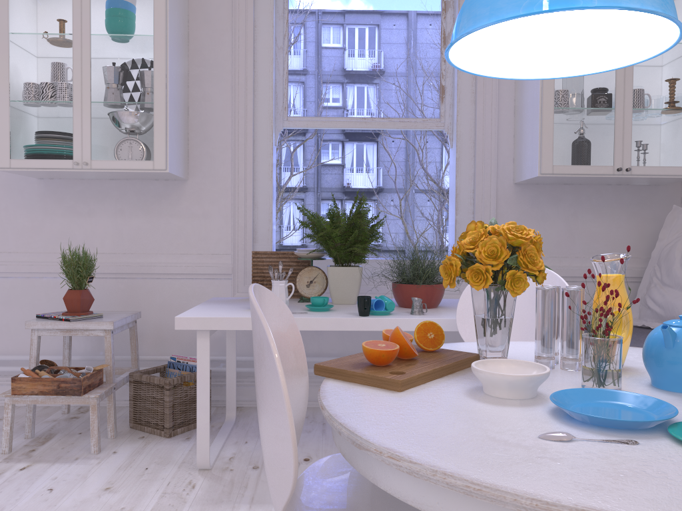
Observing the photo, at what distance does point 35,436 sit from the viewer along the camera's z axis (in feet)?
8.89

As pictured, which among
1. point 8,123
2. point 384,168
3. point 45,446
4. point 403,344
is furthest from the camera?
point 384,168

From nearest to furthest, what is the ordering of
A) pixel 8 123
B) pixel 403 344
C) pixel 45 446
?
1. pixel 403 344
2. pixel 45 446
3. pixel 8 123

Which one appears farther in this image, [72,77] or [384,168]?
[384,168]

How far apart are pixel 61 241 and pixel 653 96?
315cm

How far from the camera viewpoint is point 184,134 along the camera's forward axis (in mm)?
3161

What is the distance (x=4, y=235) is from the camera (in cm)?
323

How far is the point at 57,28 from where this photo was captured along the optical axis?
282 centimetres

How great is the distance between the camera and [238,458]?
8.08ft

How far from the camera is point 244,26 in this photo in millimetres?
3216

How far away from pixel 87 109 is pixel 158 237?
76 centimetres

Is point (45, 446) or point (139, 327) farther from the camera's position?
point (139, 327)

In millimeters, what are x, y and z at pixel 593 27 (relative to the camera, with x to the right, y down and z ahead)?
(720, -650, 1682)

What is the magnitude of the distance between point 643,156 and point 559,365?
6.32ft

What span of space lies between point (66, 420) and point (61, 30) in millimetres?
1905

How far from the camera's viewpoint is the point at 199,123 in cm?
323

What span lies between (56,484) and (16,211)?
166cm

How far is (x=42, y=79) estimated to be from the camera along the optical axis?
111 inches

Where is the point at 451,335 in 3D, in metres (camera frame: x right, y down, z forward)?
(0.62, 0.45, 3.29)

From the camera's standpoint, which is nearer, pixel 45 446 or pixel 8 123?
pixel 45 446

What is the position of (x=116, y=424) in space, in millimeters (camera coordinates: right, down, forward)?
(-1033, 779, 2715)

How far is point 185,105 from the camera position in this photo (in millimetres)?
3171

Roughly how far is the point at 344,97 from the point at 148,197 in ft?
4.06
